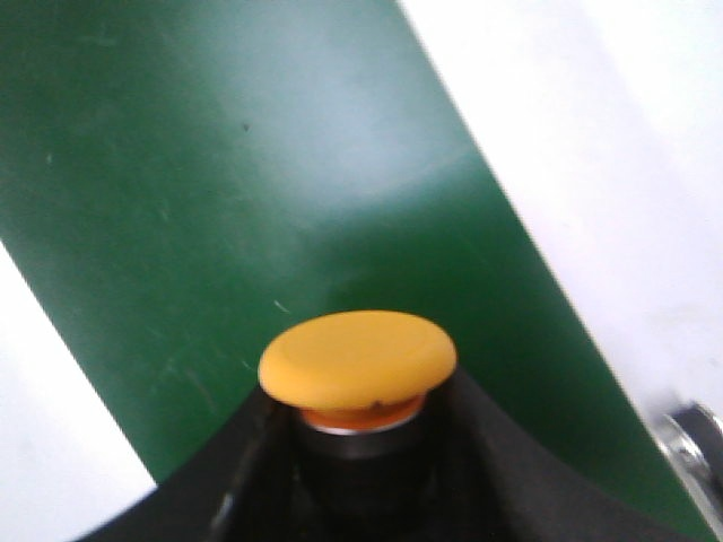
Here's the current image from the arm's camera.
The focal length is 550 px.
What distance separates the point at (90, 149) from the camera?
6.9 in or so.

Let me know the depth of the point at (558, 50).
Roughly 8.9 in from the viewpoint.

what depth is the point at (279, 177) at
Roughly 6.7 in from the viewpoint.

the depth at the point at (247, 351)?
The camera is 7.0 in from the point at (247, 351).

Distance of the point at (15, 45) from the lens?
Approximately 6.8 in.

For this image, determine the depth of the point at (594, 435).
It's 6.7 in away.

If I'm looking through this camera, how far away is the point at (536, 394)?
6.7 in from the camera.

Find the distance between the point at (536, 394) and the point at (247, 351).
About 3.6 in apart.

